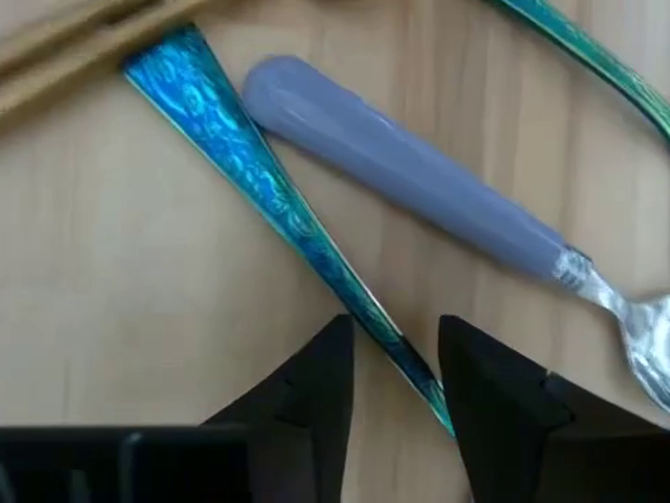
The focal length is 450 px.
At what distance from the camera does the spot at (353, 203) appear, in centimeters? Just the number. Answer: 11.4
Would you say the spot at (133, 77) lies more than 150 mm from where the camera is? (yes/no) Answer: no
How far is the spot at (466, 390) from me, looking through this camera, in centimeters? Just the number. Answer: 8.6
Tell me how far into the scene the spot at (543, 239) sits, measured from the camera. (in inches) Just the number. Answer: 4.4
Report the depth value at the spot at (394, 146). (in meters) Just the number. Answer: 0.111
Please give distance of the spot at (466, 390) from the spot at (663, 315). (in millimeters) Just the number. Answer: 66
